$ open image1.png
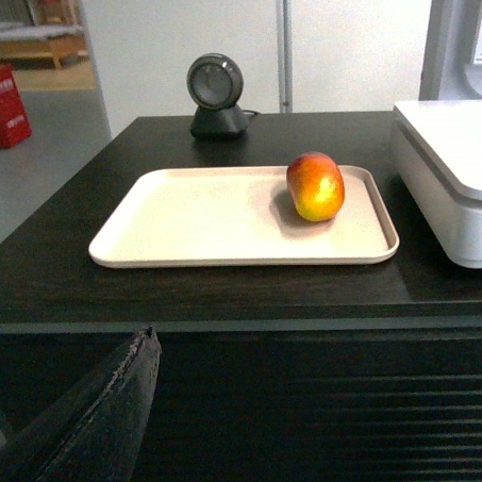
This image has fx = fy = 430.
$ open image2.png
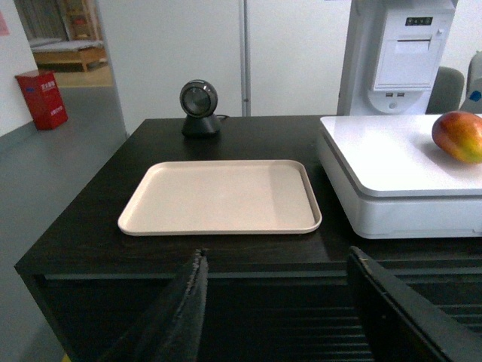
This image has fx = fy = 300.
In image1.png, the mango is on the right.
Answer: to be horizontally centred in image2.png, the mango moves left.
